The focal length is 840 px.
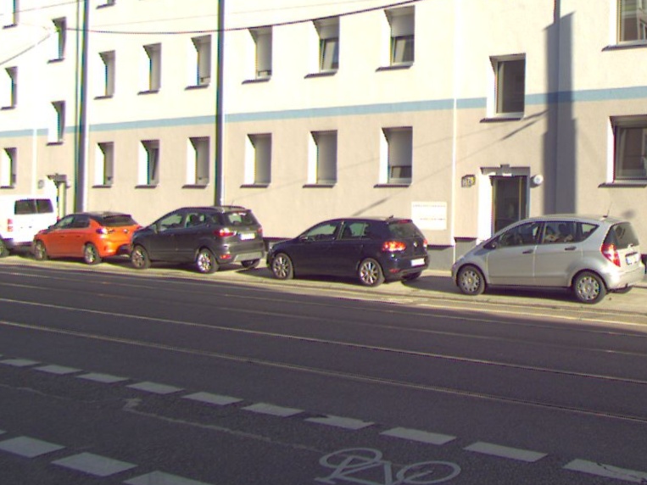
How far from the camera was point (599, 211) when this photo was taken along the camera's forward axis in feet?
51.9

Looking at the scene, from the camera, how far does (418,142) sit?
21.7 meters

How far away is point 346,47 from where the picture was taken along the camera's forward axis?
23.3 metres

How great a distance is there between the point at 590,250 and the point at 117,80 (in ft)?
65.2

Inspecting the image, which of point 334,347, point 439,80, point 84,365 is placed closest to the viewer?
point 84,365

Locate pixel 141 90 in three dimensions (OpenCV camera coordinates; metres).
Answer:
(-6.04, -4.93, 29.04)

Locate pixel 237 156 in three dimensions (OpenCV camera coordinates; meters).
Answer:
(-2.55, -2.53, 26.04)

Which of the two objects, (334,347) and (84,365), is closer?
(84,365)

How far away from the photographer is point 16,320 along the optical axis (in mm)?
11707

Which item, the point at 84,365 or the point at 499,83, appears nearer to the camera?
the point at 84,365

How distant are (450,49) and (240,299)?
990cm

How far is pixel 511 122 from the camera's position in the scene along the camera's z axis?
66.0ft

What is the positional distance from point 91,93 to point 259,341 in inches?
914

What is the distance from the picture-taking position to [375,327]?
10.9m

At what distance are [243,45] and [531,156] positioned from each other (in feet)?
33.5

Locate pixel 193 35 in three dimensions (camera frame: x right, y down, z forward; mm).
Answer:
(-4063, -6364, 27286)

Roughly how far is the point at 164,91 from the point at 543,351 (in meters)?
21.6

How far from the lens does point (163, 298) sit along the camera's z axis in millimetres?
14568

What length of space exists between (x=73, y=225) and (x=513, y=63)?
13537mm

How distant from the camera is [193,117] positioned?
27.3 metres

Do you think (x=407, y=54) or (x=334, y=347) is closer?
(x=334, y=347)

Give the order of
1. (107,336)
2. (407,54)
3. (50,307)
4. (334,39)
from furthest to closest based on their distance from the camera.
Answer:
(334,39) > (407,54) > (50,307) > (107,336)

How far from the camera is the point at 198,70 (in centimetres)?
2772
